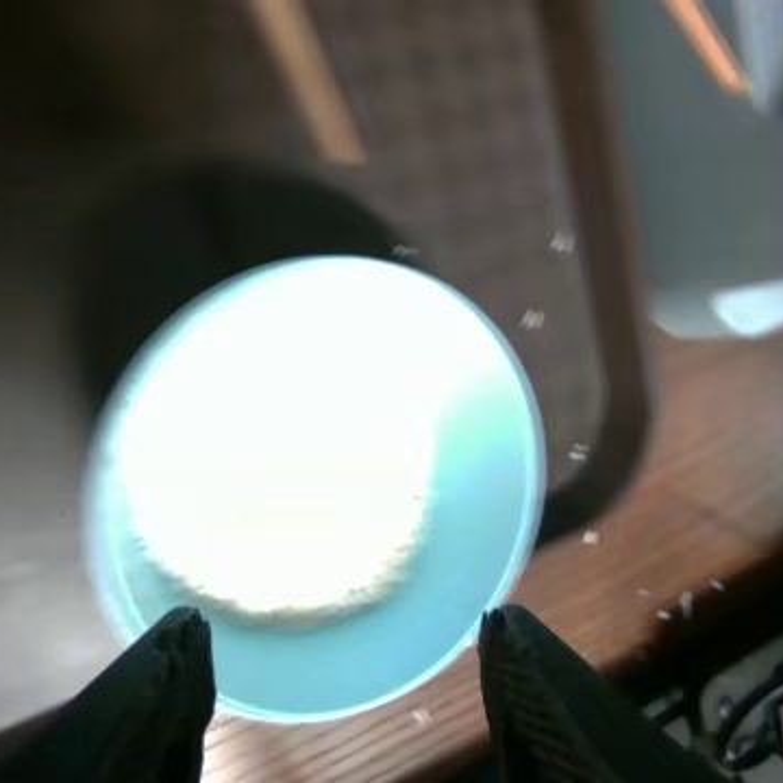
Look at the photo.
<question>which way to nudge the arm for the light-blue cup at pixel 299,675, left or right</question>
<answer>Left.</answer>
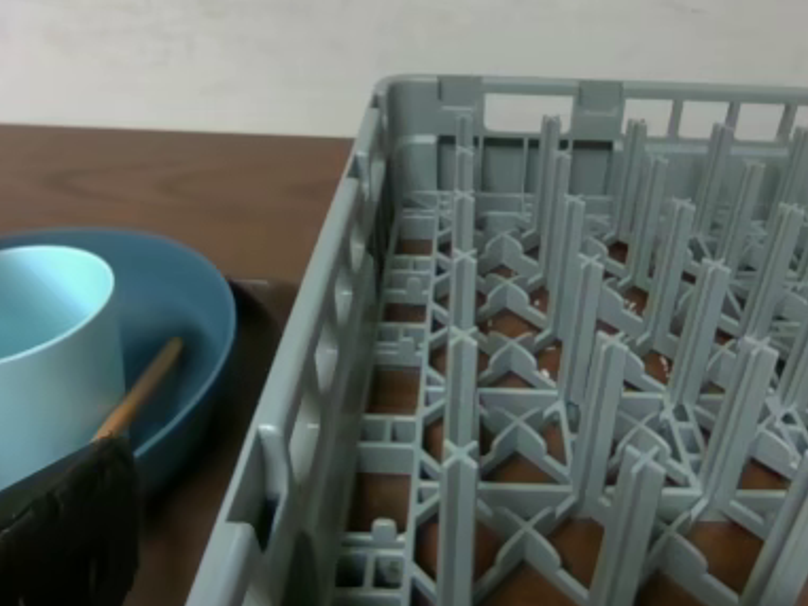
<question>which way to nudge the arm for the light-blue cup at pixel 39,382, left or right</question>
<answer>Left.</answer>
